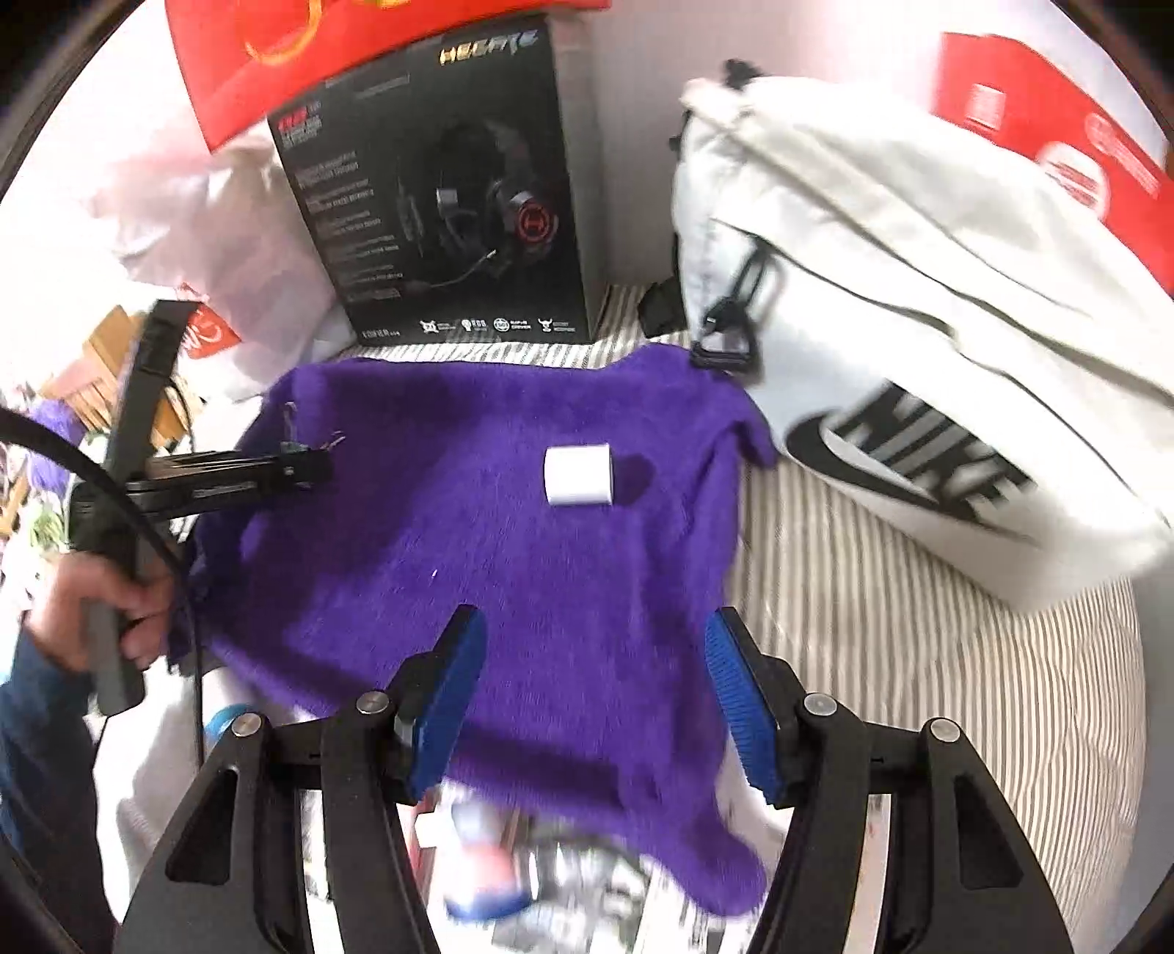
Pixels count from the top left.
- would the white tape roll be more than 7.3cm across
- No
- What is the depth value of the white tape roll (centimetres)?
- 21.4cm
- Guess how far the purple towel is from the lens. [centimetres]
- 22.2cm
